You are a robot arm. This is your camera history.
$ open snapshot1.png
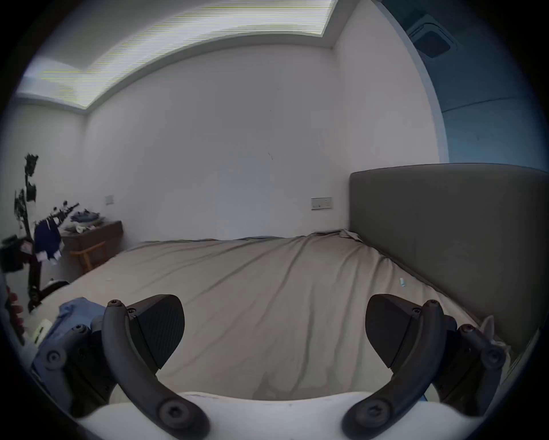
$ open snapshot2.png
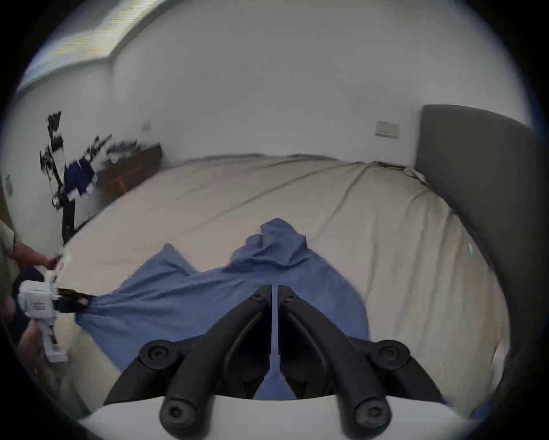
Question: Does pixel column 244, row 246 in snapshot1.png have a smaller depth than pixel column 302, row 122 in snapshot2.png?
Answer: No

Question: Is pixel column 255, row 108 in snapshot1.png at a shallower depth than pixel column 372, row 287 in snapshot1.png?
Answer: No

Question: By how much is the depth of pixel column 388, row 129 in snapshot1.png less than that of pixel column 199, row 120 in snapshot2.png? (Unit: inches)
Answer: 15.0

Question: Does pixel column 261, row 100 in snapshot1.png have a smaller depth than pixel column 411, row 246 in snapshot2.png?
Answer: No

